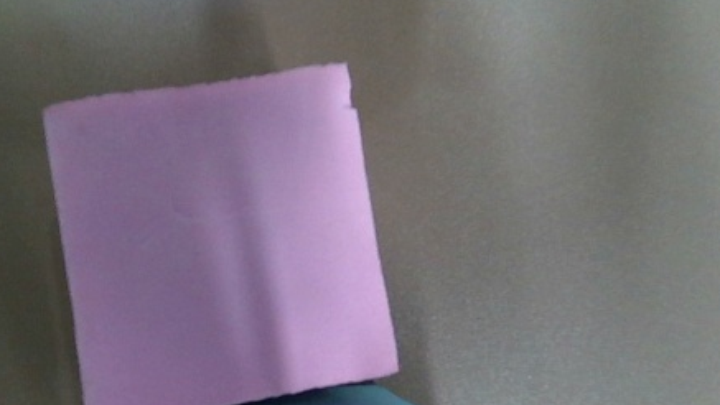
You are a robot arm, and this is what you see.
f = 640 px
Operator: To grasp the pink foam cube at (215, 200), what opening width is needed? Reply in plain English.
Robot: Close to 5.9cm.
